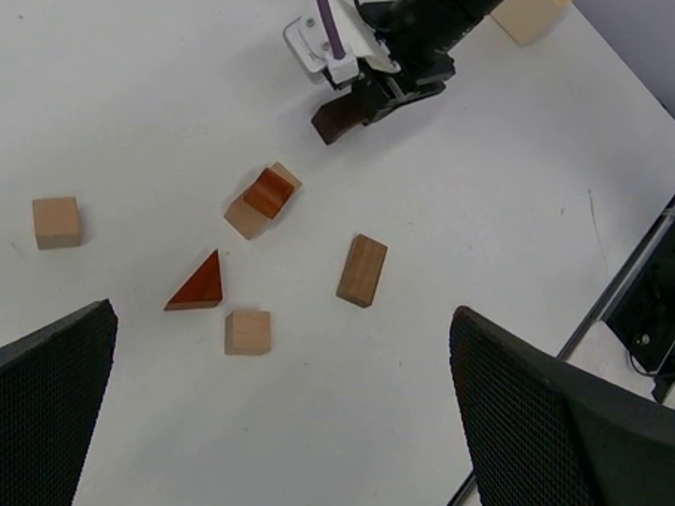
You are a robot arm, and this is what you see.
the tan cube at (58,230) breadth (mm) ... 32
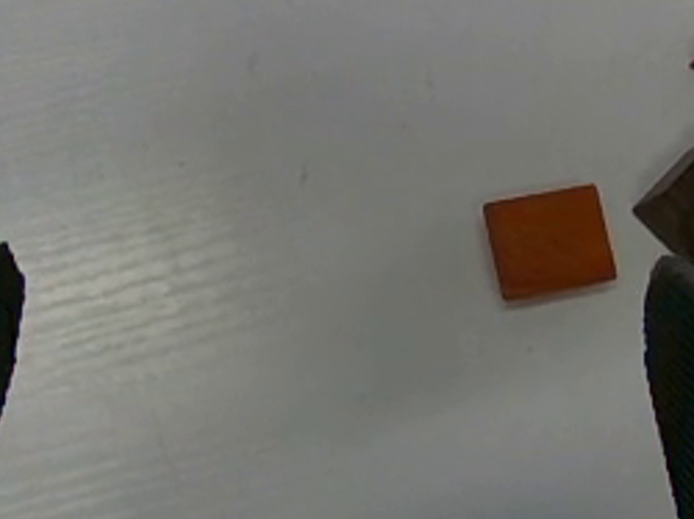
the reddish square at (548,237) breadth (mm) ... 36
